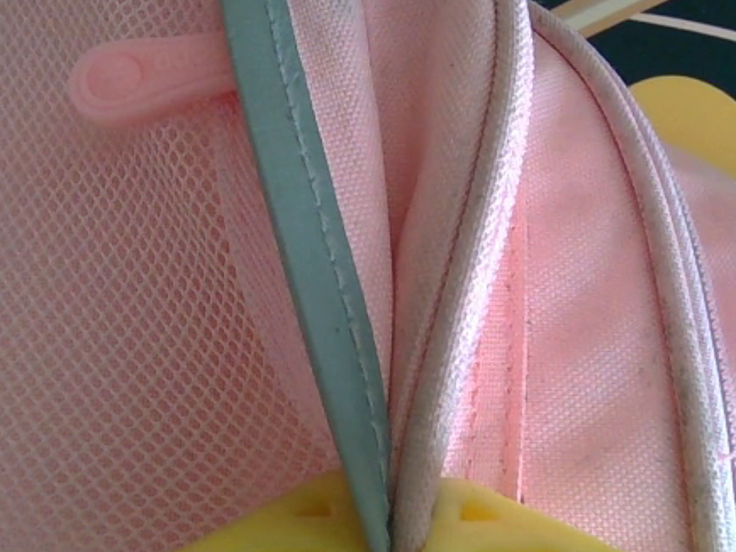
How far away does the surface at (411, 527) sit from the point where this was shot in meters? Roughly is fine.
0.07 m from the camera.
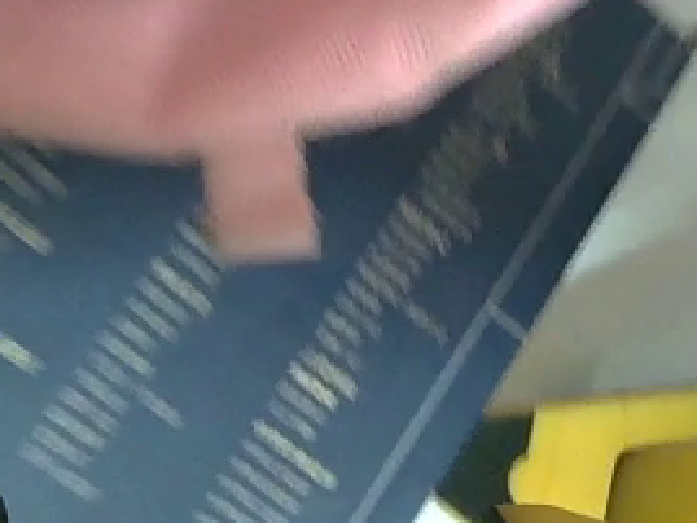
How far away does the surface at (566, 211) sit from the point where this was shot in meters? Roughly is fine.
0.19 m from the camera.
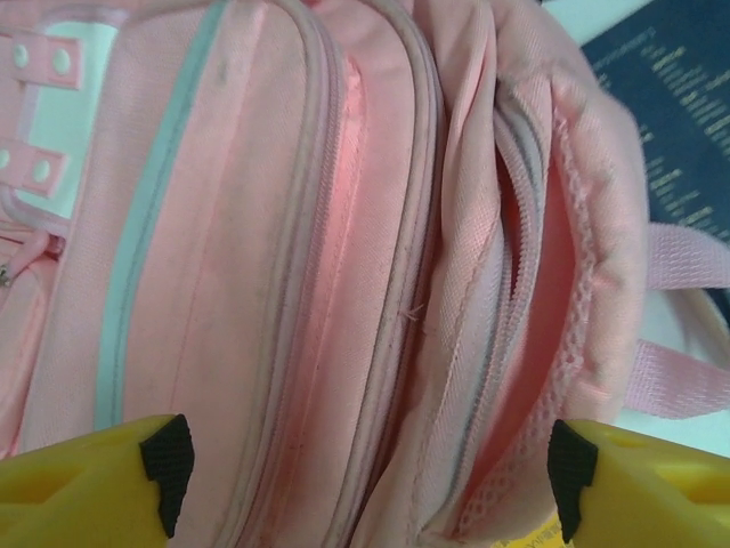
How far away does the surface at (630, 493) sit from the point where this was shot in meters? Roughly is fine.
0.07 m from the camera.
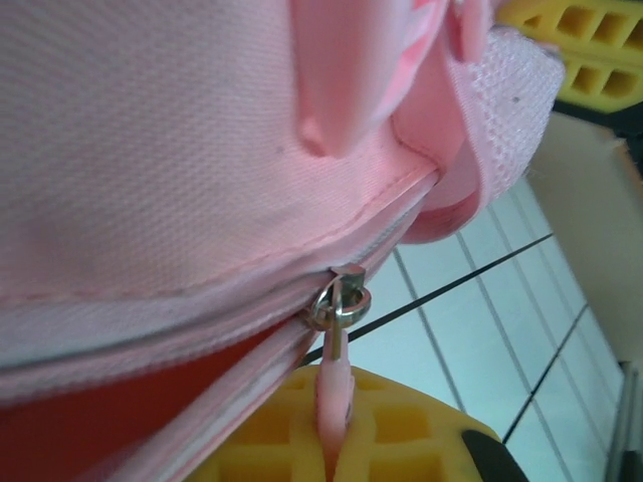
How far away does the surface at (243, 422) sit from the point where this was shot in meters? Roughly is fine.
0.07 m from the camera.
